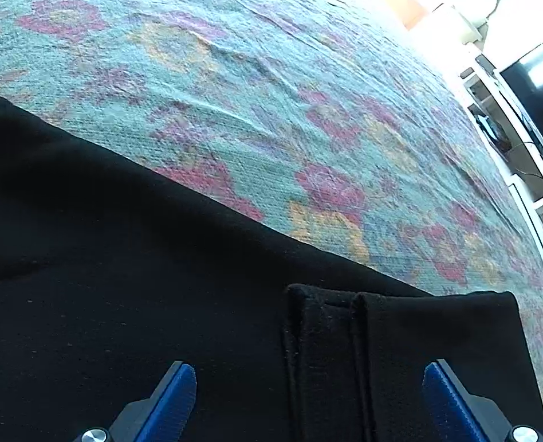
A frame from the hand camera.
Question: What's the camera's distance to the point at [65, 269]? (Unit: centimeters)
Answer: About 11.7 centimeters from the camera.

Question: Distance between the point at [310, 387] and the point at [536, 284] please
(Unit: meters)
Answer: Estimated: 0.552 meters.

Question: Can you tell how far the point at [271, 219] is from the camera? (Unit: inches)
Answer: Close to 7.8 inches.

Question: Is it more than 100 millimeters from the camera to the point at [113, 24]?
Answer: yes

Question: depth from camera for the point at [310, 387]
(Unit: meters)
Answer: About 0.143 meters.

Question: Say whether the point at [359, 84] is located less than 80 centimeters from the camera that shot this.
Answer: yes

